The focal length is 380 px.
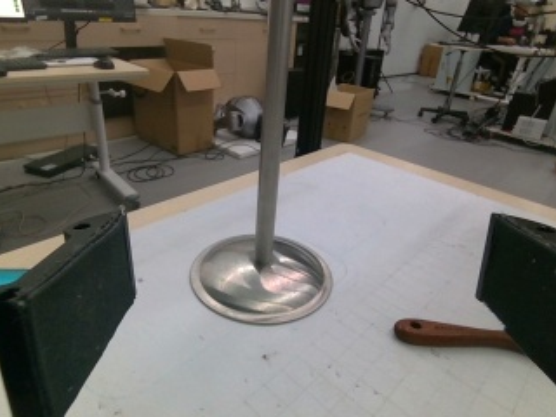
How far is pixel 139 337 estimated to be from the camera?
0.316 m

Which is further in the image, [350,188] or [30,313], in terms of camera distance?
[350,188]

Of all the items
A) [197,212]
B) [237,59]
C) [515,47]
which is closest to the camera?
[197,212]

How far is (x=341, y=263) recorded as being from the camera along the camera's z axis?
17.07 inches

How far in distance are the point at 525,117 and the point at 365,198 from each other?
3093 millimetres

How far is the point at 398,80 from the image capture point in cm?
523.8

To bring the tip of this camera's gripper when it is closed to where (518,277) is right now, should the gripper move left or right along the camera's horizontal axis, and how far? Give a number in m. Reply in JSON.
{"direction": "right", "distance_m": 0.044}

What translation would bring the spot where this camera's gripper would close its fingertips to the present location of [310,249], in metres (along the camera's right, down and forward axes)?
(0.031, 0.040, 0.330)

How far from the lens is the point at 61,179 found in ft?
6.485

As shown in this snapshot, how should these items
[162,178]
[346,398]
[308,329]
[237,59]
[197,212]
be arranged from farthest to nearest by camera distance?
[237,59] → [162,178] → [197,212] → [308,329] → [346,398]

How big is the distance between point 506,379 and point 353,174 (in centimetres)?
42.2

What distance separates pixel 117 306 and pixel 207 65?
95.45 inches

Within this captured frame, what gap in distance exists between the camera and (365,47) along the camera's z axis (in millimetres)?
3498

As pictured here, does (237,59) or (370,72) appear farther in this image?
(370,72)

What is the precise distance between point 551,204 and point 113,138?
2.717m

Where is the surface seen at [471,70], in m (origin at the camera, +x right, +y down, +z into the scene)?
(2.057, -1.471, 4.043)

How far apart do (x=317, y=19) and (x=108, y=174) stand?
4.116ft

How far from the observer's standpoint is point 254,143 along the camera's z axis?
2.549 metres

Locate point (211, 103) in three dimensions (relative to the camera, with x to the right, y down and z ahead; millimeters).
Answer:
(-421, -659, 2353)

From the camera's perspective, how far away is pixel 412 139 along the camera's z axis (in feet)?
9.964

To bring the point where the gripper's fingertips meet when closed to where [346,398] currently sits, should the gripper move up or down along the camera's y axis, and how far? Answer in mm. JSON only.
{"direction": "down", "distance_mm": 134}

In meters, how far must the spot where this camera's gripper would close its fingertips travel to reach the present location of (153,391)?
0.226

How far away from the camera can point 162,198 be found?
72.99 inches

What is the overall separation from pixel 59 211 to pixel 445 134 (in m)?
2.939

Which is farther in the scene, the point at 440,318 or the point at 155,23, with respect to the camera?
the point at 155,23

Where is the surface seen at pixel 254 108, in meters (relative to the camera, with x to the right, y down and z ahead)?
(-0.166, -0.697, 2.628)

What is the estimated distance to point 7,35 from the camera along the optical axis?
1.901 meters
